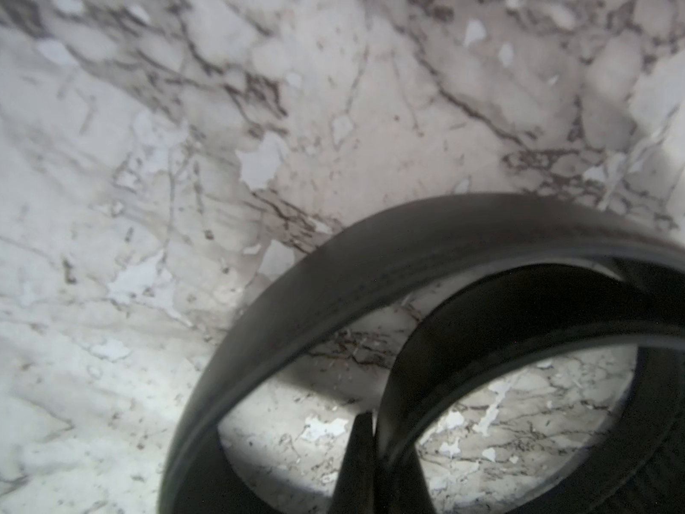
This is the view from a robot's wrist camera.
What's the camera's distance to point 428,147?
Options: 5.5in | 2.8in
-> 2.8in
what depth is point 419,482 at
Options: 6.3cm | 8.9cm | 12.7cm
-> 6.3cm
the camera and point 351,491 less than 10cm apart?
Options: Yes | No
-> Yes
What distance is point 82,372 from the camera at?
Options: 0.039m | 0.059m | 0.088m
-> 0.088m
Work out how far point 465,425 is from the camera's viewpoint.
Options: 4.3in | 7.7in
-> 4.3in
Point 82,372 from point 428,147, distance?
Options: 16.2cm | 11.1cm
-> 11.1cm
